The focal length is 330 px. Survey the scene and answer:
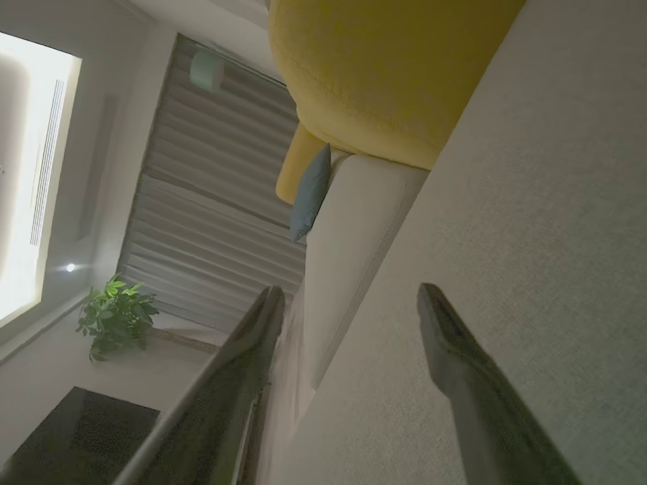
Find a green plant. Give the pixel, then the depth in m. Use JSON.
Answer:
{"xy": [116, 316], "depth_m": 3.272}

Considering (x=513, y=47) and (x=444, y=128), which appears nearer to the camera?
(x=513, y=47)

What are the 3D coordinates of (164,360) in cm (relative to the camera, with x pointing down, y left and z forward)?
(123.9, 165.6, 348.3)

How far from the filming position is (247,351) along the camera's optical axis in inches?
3.29

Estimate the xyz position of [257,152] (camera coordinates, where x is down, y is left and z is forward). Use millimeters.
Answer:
(-966, 704, 3740)

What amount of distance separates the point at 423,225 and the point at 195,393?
0.34m

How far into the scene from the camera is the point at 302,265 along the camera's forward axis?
4076 mm

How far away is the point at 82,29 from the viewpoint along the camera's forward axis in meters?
2.64

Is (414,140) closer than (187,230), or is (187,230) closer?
(414,140)

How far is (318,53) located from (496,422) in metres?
0.56

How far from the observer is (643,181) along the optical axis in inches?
5.96

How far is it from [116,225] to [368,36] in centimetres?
410.6

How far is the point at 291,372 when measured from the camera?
101.31 inches

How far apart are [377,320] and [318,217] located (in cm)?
124.7

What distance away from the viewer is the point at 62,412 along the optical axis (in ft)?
8.14

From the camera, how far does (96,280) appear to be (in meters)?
4.03

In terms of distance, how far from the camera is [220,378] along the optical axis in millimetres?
76

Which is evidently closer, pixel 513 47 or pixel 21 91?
pixel 513 47
